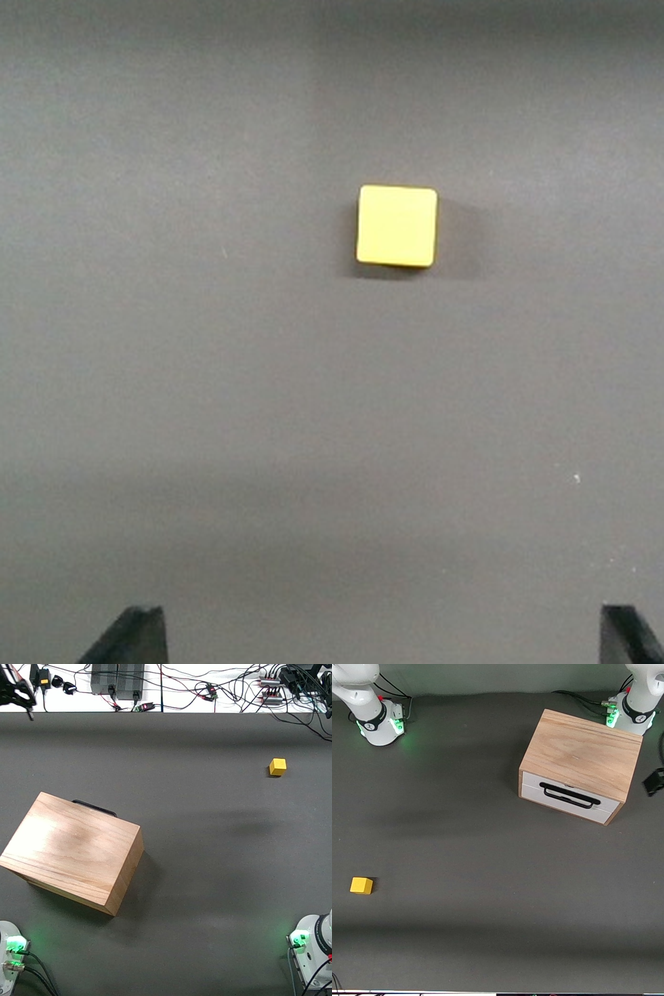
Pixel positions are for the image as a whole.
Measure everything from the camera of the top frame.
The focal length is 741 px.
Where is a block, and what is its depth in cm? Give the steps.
Pixel: (395, 226)
Edge pixels: (356, 225), (435, 228)
Size in the image = sqrt((435 - 356)**2 + (228 - 225)**2) = 79 px
Real size ~ 5.2 cm
Distance = focal length * real size / size in the image = 741 * 5.2 / 79 = 48.8 cm
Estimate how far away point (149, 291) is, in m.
0.552
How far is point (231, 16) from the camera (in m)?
0.521
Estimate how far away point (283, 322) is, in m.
0.551
